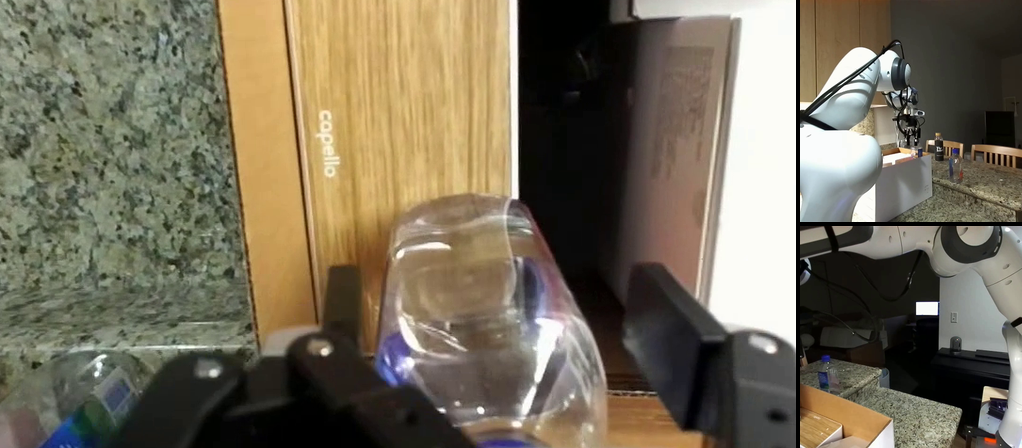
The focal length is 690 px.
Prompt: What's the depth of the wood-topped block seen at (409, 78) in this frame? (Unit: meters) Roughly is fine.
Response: 0.30 m.

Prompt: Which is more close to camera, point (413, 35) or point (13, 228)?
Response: Point (413, 35).

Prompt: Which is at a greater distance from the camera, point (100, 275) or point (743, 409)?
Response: Point (100, 275).

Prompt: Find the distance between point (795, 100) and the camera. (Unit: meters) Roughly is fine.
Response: 0.24 m.

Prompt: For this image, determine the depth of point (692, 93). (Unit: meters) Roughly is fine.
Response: 0.27 m.

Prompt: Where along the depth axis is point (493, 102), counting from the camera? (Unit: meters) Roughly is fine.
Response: 0.30 m.

